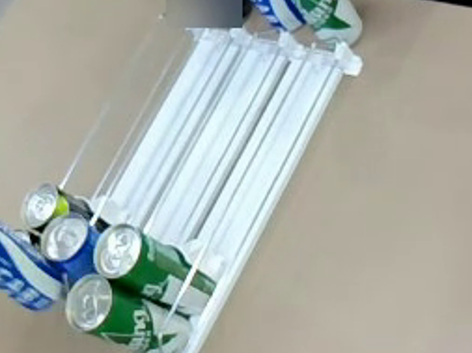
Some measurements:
1. In a list sorted by decreasing x-coordinate, would an object exactly at the image centre come after or before the blue rack can near [2, 256]?
A. before B. after
A.
2. To carry something from the blue rack can near [2, 256] over to the green can near [152, 269], which direction in the camera image does the arm travel, right or left?
A. left B. right
B.
